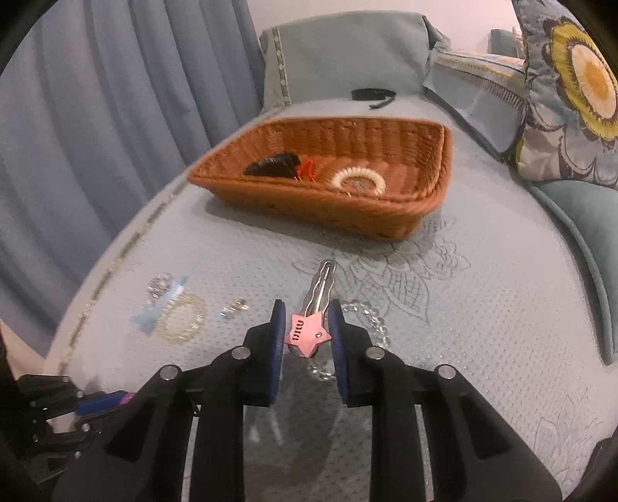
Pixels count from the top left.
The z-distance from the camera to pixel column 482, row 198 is 9 inches.
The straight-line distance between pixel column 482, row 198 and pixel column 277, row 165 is 10 inches.
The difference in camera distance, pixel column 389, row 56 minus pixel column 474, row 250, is 21 inches.
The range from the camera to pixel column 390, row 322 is 6 inches.
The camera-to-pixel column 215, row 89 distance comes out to 27 inches.
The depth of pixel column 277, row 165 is 9 inches.
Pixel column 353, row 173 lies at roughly 10 inches from the camera.
